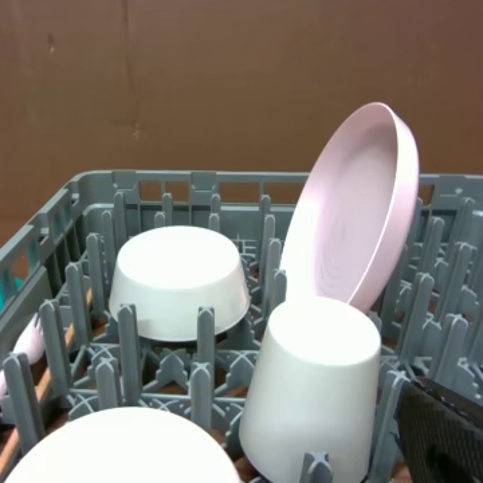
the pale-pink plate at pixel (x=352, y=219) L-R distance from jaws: 12.5 cm right
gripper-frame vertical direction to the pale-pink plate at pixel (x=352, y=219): Down
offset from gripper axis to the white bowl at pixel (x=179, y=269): 1.1 cm left, 8.4 cm down
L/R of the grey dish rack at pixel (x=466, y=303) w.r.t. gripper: Right
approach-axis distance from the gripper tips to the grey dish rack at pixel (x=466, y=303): 26.4 cm
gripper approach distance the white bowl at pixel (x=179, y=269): 21.5 cm
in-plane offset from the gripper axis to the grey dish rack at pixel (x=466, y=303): 24.8 cm right, 14.6 cm down
